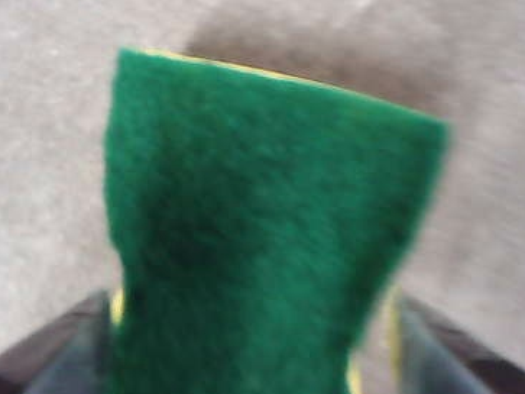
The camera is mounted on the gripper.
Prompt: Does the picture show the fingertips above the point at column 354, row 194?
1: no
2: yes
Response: 1

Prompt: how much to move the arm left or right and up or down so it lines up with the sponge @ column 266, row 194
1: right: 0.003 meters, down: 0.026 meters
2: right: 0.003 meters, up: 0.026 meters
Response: 2

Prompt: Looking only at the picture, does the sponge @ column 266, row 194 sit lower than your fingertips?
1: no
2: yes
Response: 1

